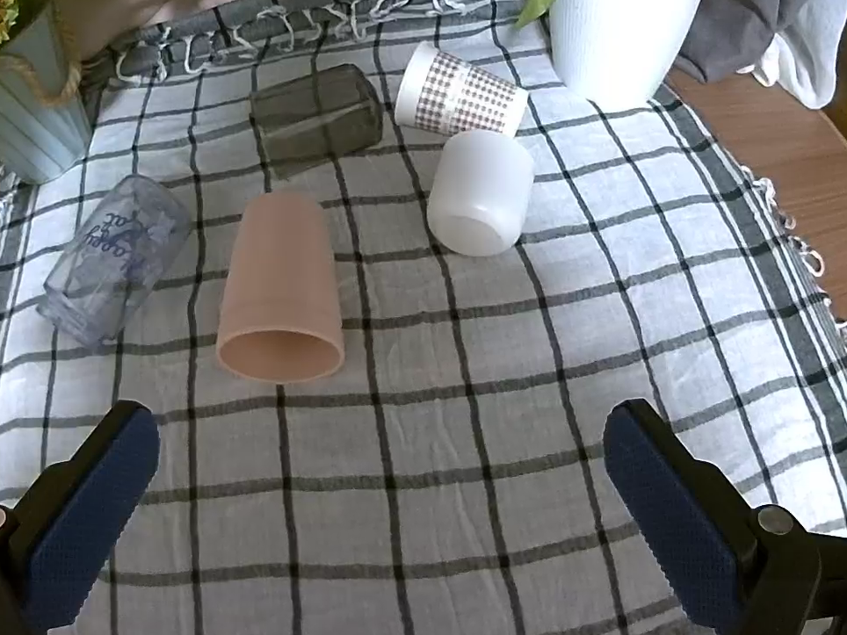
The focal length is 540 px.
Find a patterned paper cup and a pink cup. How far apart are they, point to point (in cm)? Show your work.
Patterned paper cup: at (447, 95), depth: about 39.8 cm
Pink cup: at (281, 317), depth: about 28.3 cm
Difference in the image plane: about 18.5 cm
Depth difference = 39.8 - 28.3 = 11.5 cm
Distance = sqrt(difference in the image plane^2 + depth difference^2) = sqrt(18.5^2 + 11.5^2) = 21.8 cm
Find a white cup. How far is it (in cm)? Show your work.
Pixel: (476, 210)
Edges: (466, 255), (494, 132)
Apparent size = sqrt((494 - 466)^2 + (255 - 132)^2) = 126 px
Real size: about 8.4 cm
Distance from the camera = focal length * real size / apparent size = 540 * 8.4 / 126 = 36.0 cm
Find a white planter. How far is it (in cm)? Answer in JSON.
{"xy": [618, 19], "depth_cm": 37.1}
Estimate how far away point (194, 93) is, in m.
0.519
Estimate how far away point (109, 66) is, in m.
0.524
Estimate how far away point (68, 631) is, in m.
0.239
